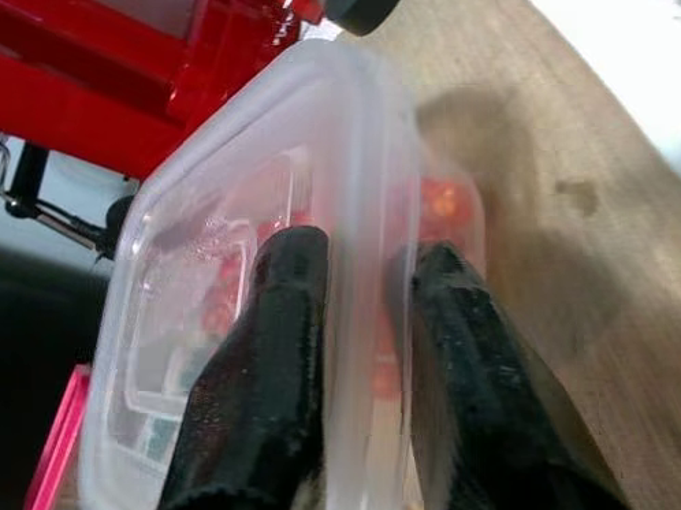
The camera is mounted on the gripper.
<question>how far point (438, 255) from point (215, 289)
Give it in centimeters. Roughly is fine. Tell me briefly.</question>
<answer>Around 11cm.</answer>
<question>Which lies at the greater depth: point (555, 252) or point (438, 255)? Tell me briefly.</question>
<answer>Point (555, 252), it's more distant.</answer>
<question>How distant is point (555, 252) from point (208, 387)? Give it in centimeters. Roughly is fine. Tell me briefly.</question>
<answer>Roughly 10cm.</answer>
